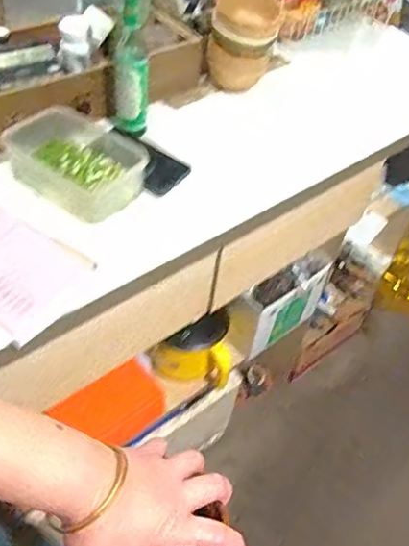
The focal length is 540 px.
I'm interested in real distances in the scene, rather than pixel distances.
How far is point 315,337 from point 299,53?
0.74 meters

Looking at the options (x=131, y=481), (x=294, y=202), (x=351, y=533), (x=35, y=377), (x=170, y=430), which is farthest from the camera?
(x=351, y=533)

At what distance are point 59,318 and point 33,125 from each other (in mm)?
342

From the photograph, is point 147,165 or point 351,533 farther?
point 351,533

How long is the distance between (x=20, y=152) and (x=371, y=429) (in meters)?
1.22

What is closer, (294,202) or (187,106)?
(294,202)

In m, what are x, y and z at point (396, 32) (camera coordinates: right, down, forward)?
(0.467, -0.586, 1.312)

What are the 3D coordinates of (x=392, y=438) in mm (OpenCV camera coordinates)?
(531, 468, 1527)

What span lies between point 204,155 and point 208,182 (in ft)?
0.20

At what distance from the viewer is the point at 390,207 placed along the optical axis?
1.32 m

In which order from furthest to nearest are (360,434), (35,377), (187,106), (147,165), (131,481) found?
(360,434) > (187,106) > (147,165) > (35,377) > (131,481)

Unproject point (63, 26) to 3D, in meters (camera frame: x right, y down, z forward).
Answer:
(-0.224, -0.392, 0.856)

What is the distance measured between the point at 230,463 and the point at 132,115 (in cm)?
97.8

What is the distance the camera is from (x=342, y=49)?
46.90 inches

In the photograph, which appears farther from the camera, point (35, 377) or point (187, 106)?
point (187, 106)

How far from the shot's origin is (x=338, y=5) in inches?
46.72

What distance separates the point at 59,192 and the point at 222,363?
1.753ft

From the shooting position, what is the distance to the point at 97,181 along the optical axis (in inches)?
30.35

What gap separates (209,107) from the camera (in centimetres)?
96.4

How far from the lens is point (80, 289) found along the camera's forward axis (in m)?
0.64

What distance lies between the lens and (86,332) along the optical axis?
2.281 ft

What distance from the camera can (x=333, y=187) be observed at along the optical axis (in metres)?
0.91

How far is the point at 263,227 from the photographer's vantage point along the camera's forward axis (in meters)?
0.84
